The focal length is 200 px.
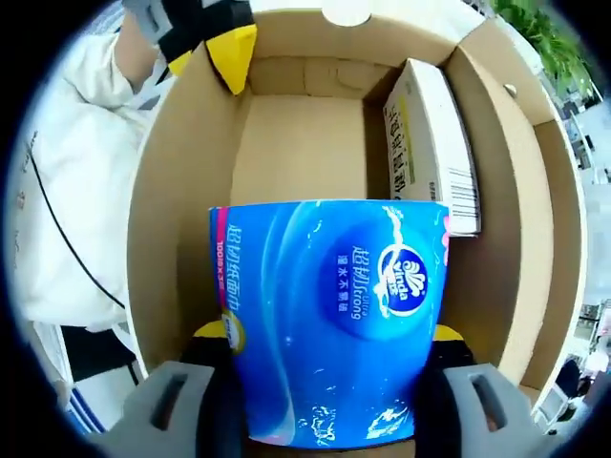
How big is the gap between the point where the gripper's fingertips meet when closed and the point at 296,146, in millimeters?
127

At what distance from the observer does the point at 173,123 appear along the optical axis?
63 millimetres

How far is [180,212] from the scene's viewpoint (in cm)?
8.2

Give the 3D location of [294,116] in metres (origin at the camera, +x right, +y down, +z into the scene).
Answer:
(-0.022, -0.096, 0.147)

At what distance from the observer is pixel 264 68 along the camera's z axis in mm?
111

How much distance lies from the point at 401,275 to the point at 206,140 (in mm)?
121

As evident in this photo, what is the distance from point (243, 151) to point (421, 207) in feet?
0.446

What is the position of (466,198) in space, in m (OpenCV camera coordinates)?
(0.072, -0.017, 0.080)

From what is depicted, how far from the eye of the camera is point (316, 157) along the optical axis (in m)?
0.145

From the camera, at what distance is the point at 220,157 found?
11.7cm

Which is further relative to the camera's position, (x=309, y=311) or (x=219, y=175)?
(x=219, y=175)

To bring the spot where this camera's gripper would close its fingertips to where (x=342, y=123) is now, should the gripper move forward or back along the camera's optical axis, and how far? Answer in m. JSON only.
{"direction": "forward", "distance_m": 0.022}

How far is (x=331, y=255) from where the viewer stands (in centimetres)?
6.3

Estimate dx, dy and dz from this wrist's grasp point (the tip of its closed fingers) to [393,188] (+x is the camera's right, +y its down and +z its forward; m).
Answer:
(0.041, -0.087, 0.009)

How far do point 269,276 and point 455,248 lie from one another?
0.102 metres

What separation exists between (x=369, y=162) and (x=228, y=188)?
110mm

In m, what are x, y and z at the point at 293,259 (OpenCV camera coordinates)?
(-0.009, 0.009, 0.064)

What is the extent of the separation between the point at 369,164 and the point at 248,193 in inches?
3.73

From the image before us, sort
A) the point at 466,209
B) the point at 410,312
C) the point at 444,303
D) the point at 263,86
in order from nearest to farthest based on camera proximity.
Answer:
1. the point at 410,312
2. the point at 466,209
3. the point at 444,303
4. the point at 263,86

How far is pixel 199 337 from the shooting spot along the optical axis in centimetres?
7.2

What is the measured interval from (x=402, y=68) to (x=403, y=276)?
0.143 meters

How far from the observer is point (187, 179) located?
0.085 metres

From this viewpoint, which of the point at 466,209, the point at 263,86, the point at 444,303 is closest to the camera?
the point at 466,209

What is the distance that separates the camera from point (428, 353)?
60mm

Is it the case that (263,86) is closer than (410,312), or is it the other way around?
(410,312)

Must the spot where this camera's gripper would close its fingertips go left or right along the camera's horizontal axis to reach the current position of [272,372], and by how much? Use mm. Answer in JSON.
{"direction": "left", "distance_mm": 29}

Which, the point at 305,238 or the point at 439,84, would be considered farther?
the point at 439,84
